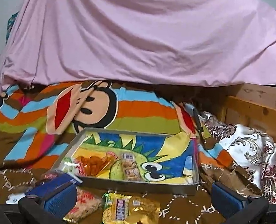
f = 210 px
The spot at 69,166 is at a depth of 46.8 cm.
From the lens, the square rice cracker pack seen at 83,205 is about 34.6 cm away.
Looking through the camera, the spot at 7,26 is about 113.5 cm away.
For the yellow-gold packet seen at 132,210 versus the orange snack packet seen at 93,162, closer to the camera is the yellow-gold packet.
The z-distance from the camera to the metal tray seen at 141,185 is 43.4 cm.
Out of the spot at 157,26 and the rice bar seen at 130,168, closest to the camera is the rice bar seen at 130,168.
Measured point to point, the spot at 157,26 and the metal tray seen at 141,185 are 71.6 cm apart.
From the viewpoint of this photo, the spot at 257,192 is 34.4 cm away.
